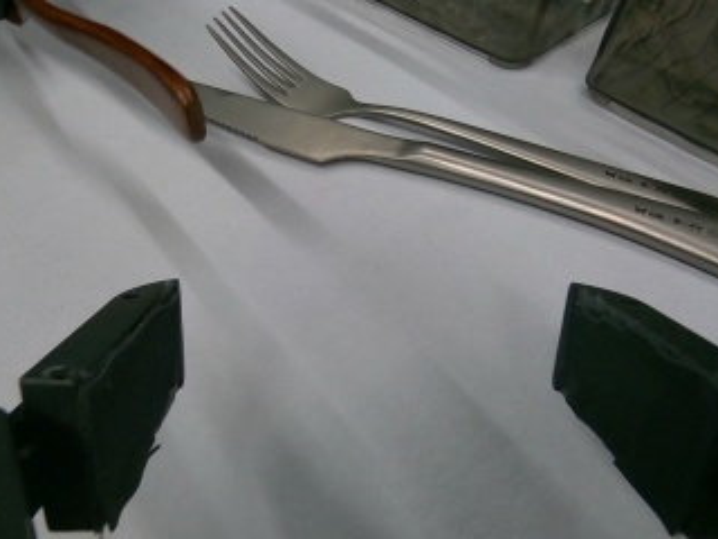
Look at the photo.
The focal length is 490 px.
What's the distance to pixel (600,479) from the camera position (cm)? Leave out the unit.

11.2

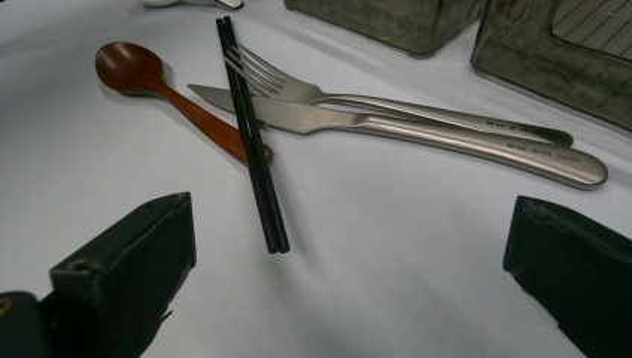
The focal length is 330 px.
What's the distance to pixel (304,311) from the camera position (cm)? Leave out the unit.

12.3

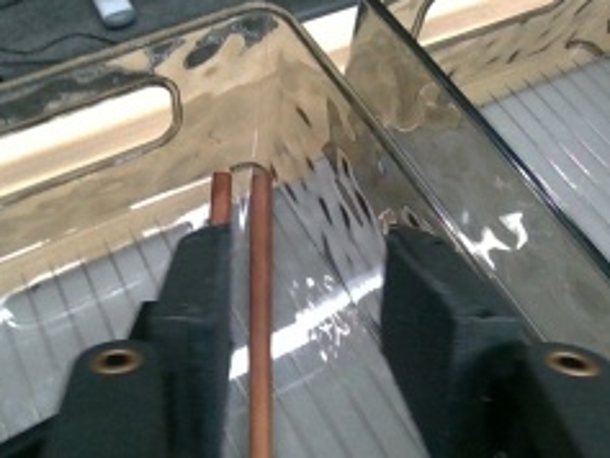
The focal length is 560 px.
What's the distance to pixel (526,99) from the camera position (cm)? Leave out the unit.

26.0

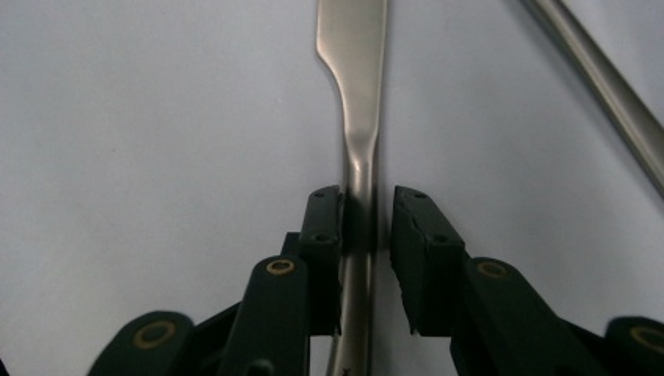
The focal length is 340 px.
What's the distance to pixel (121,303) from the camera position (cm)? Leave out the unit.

11.4

